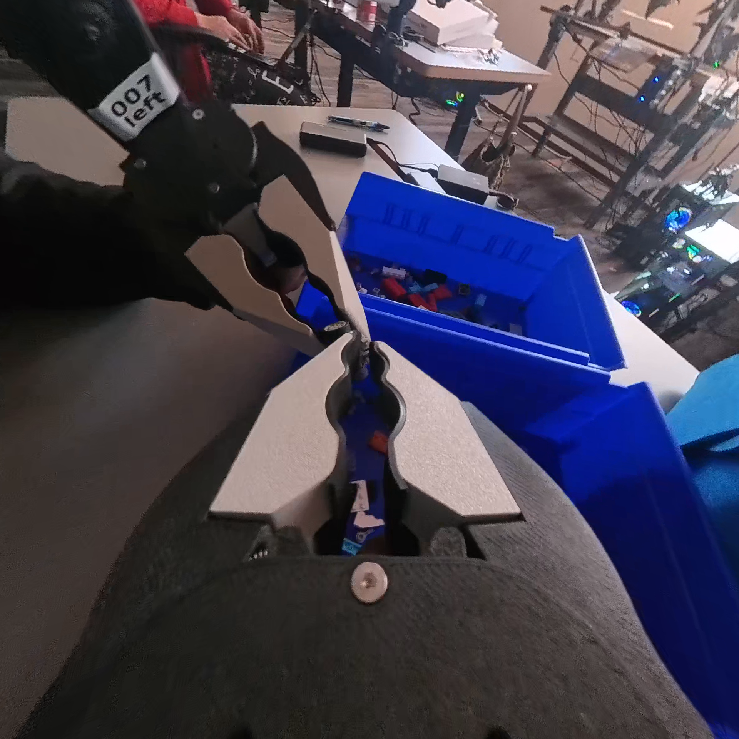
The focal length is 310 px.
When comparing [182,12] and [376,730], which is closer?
[376,730]

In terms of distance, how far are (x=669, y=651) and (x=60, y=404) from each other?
476mm

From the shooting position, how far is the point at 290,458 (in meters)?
0.08

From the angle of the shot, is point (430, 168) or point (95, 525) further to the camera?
point (430, 168)

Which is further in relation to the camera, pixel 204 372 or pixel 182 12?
pixel 182 12

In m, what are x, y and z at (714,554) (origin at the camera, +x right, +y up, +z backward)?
(0.207, -0.111, -0.186)

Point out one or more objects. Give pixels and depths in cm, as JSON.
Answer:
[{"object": "black box", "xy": [334, 137], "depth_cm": 59.1}]

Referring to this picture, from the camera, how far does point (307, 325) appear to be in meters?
0.16

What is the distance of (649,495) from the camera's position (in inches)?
9.04

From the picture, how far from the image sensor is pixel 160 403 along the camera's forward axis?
10.98 inches

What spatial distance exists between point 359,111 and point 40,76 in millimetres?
831

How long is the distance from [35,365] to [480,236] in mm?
488

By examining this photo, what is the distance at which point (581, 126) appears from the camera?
8.978ft

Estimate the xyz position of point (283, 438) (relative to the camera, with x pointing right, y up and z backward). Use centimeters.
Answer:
(-2.3, -1.8, -8.1)

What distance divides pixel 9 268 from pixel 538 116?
378.8 cm

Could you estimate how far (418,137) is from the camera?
728 mm

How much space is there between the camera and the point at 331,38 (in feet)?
4.79

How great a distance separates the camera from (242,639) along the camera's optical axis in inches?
1.74
